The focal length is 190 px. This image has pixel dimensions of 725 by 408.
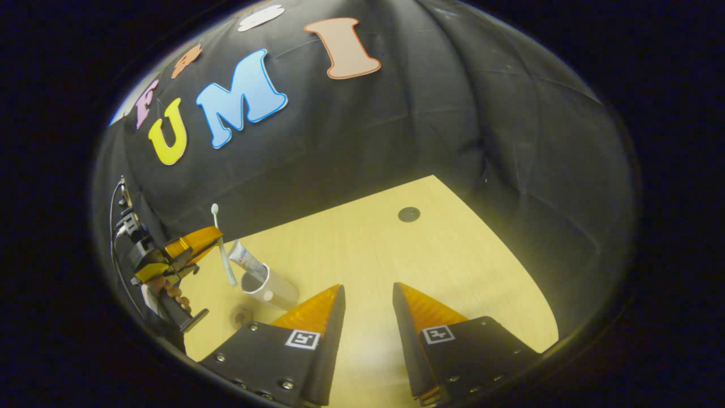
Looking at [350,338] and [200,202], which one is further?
[200,202]

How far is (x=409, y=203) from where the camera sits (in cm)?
46.4

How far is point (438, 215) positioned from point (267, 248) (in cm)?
45.8

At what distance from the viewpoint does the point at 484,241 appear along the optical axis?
301mm

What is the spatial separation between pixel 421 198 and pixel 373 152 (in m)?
0.215

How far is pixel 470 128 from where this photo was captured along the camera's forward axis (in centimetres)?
46.1

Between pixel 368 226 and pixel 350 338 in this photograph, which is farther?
pixel 368 226

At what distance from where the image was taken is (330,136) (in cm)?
48.6

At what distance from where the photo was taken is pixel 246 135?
45.0 centimetres

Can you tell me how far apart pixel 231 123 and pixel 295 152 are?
0.872ft

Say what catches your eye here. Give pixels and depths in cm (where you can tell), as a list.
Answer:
- white cup (271, 289): 27.0 cm
- wooden desktop (396, 255): 35.1 cm
- coaster (242, 315): 29.6 cm
- white toothpaste tube (246, 259): 26.8 cm
- toothbrush (224, 256)

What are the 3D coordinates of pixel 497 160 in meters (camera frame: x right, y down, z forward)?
(0.431, -0.216, 0.428)

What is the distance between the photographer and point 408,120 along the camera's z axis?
1.548 ft

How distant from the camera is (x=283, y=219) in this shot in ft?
2.136

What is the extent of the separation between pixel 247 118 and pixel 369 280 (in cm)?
60.4

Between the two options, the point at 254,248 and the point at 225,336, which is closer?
the point at 225,336

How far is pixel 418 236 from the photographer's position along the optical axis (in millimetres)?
373

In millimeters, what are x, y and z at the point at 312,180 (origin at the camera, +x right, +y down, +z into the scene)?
(-141, -149, 567)
